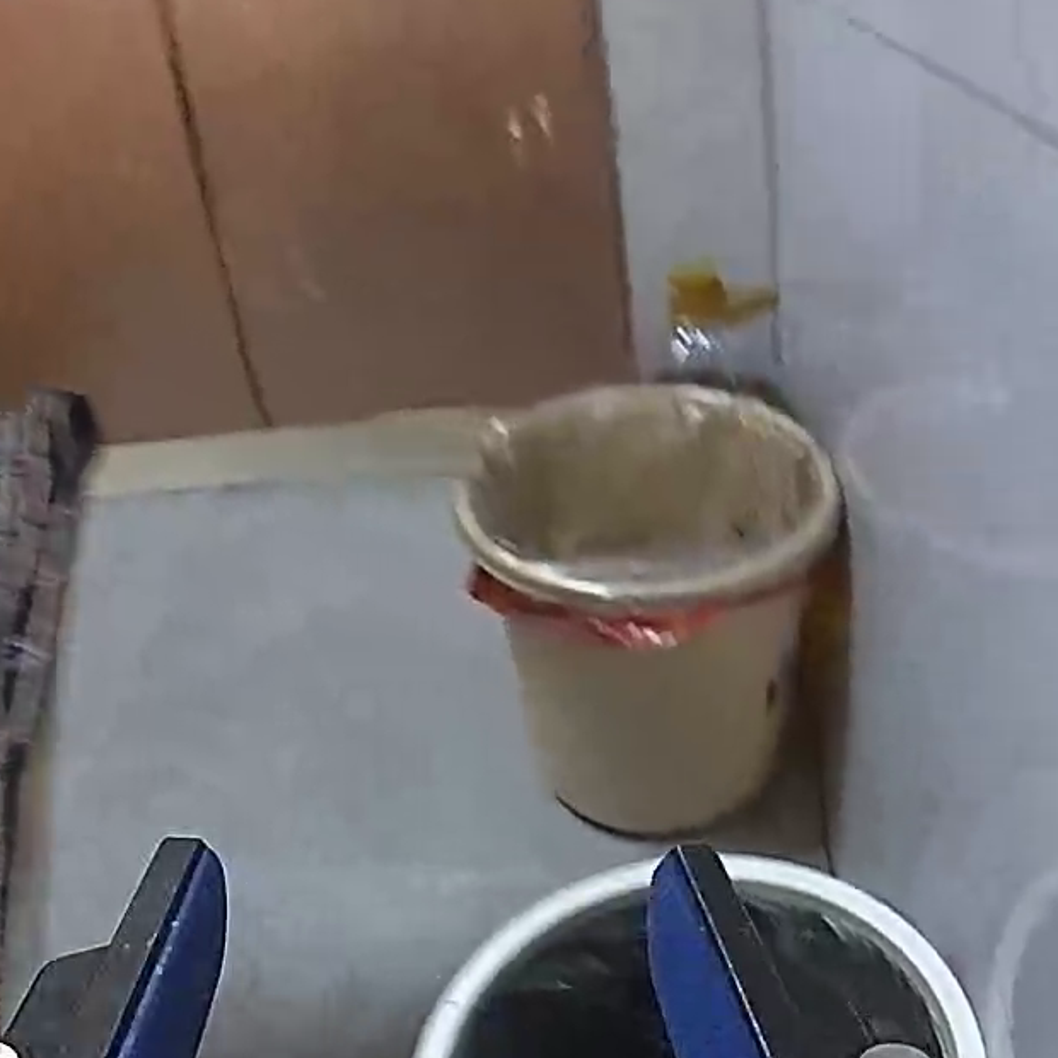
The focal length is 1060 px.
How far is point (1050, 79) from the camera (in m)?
0.269
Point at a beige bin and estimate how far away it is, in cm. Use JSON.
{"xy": [615, 483], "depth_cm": 86.5}
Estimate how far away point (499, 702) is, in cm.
98.7
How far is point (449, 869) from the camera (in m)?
0.840
